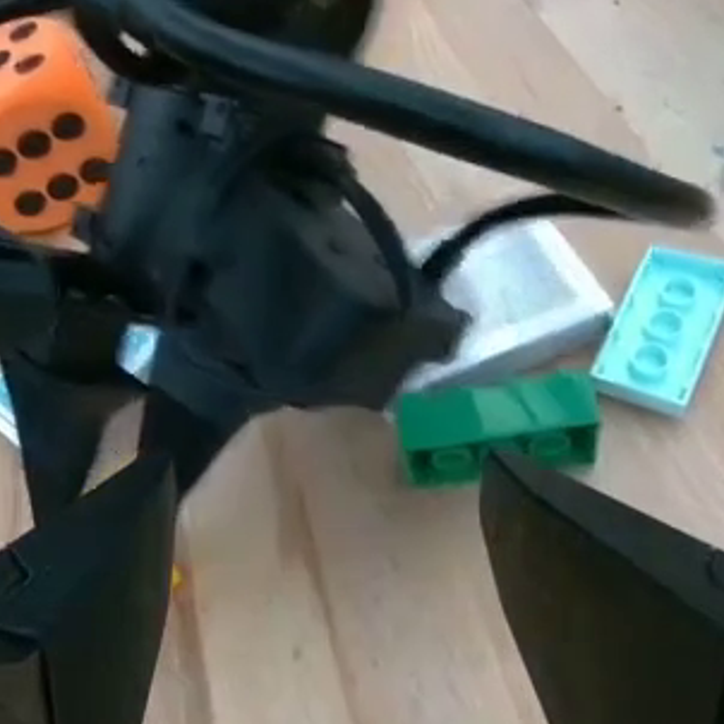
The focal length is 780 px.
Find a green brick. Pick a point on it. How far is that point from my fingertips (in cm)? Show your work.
Where the fingertips would meet: at (327, 480), depth ≈ 10.9 cm
Green brick: at (533, 415), depth ≈ 25.0 cm
Forward = object depth - fingertip depth = 25.0 - 10.9 = 14.1 cm
Right of the fingertips ≈ 8.1 cm
Down from the fingertips ≈ 0.3 cm
Distance = √(forward² + right² + down²) = √(14.1² + 8.1² + 0.3²) = 16.3 cm
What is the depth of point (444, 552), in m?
0.264
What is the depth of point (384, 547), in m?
0.271
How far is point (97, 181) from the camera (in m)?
0.407
